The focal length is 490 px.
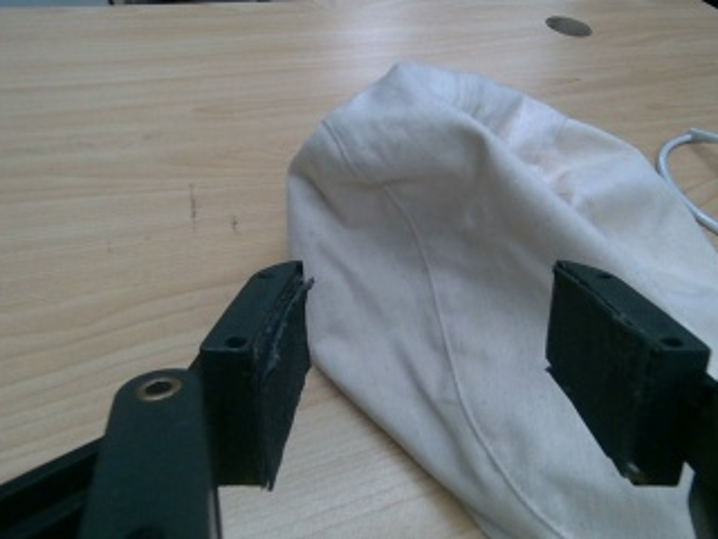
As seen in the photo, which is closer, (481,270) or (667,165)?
(481,270)

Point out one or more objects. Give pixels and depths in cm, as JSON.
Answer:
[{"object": "cream flat cap", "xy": [508, 225], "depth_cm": 17.5}]

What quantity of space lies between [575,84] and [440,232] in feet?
0.999

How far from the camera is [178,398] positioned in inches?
2.56

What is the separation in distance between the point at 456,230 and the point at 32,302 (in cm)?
19.6

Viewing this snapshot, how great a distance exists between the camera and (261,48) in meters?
0.412

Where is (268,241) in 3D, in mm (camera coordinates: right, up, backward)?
(-49, 15, -266)

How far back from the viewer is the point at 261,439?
0.073 meters

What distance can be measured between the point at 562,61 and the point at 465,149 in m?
0.346

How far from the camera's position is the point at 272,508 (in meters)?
0.178

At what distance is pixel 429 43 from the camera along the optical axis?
1.458ft

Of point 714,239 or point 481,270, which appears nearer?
point 481,270

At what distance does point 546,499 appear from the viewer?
0.159 metres

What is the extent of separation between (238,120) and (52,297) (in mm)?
169

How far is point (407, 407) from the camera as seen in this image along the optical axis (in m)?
0.193

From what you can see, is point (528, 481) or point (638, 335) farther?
point (528, 481)

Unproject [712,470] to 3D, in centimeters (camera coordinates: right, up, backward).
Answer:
(4.8, -2.7, -6.3)

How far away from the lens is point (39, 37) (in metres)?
0.394
